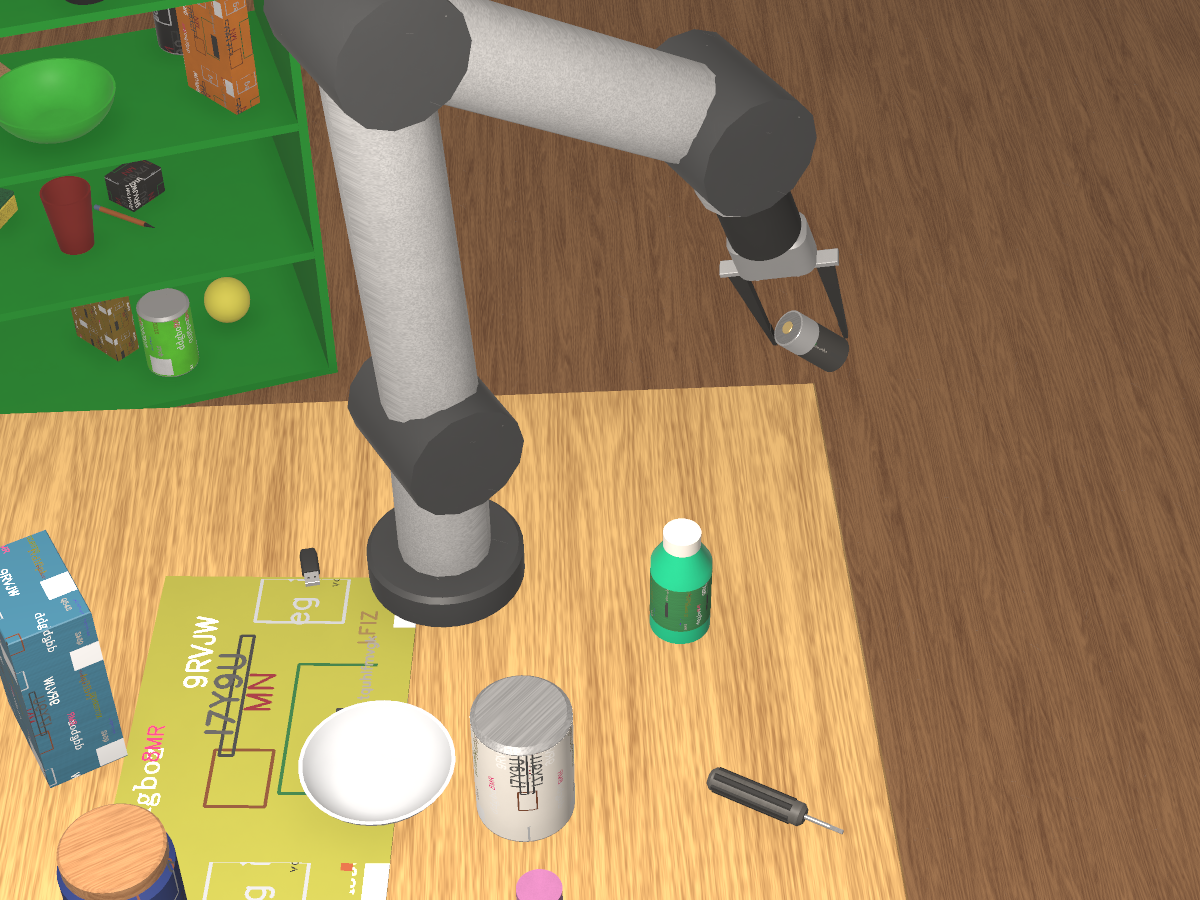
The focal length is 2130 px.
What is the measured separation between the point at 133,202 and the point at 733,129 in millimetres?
1644

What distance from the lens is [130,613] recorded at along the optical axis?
1747 mm

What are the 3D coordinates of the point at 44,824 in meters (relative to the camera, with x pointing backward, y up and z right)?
(-1.594, -0.280, -0.415)

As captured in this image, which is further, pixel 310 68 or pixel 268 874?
pixel 268 874

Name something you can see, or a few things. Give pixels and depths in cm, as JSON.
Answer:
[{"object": "battery", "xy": [811, 341], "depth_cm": 182.8}, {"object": "box", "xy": [54, 663], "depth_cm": 153.6}]

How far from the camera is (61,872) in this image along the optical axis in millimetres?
1383

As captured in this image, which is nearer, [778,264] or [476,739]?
[476,739]

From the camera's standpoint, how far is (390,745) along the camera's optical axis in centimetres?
163.7

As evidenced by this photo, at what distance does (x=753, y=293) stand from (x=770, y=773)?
409 mm

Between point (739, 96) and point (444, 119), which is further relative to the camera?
point (444, 119)

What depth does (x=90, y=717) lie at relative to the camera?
1.59 meters

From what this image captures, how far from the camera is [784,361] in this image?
3078 mm

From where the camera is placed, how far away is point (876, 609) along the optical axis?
272.7cm

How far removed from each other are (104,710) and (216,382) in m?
1.48

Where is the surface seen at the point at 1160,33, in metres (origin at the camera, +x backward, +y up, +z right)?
(-3.697, 0.722, 0.972)

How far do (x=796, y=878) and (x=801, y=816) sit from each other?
47 mm

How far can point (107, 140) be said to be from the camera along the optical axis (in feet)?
9.00

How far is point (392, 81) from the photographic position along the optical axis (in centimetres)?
136.7
